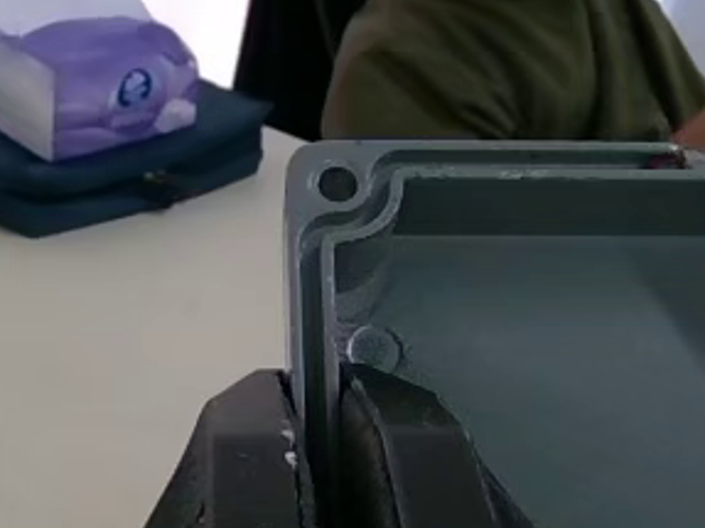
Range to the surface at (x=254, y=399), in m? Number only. 0.085
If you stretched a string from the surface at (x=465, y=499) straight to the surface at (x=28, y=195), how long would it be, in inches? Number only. 20.7
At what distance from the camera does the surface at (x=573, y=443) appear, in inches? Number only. 4.4
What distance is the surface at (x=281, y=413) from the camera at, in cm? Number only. 8.2
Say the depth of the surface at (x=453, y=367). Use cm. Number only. 11.0
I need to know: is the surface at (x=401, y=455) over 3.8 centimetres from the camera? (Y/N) Y
